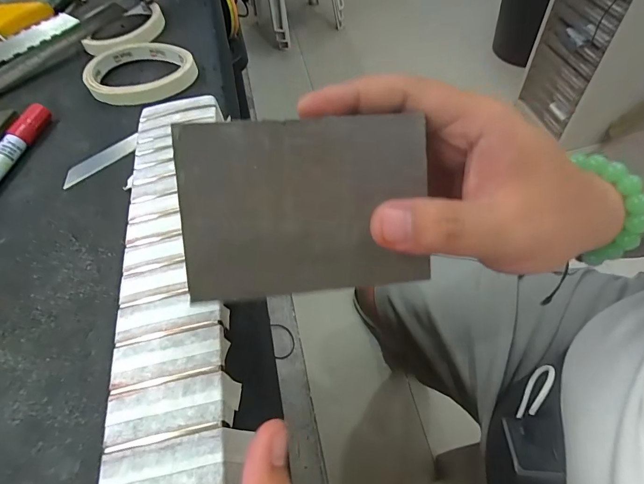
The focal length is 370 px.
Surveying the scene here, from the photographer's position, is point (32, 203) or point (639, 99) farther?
point (639, 99)

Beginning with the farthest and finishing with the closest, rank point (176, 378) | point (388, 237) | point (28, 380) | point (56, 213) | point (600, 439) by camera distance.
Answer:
point (56, 213)
point (600, 439)
point (28, 380)
point (176, 378)
point (388, 237)

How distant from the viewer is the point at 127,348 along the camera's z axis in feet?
0.575

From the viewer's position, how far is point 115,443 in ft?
0.501

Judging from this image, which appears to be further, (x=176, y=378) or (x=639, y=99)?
(x=639, y=99)

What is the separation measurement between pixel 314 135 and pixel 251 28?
6.542 ft

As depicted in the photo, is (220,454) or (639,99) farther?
(639,99)

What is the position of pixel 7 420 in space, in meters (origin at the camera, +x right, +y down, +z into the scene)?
(-0.161, 0.091, 0.192)

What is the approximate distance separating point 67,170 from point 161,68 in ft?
0.465

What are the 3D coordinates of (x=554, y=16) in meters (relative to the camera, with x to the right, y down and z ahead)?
(0.629, -0.609, 1.013)

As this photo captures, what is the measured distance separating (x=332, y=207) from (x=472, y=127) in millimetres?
68

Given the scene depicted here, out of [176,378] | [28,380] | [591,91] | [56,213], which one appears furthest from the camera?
[591,91]

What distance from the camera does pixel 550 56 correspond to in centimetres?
104.8

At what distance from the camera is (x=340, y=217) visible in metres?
0.152

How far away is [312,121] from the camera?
5.76 inches

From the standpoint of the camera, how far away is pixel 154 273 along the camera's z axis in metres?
0.196

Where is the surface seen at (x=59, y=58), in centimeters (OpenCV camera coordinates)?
(-26.4, -18.4, 37.6)

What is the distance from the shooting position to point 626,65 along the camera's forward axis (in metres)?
1.001

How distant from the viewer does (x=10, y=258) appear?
24.9 centimetres

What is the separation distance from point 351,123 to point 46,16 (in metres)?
0.470

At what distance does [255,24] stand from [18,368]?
2.034 m

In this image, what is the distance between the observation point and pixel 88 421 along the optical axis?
0.188m

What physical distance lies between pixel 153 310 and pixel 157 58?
0.935 ft
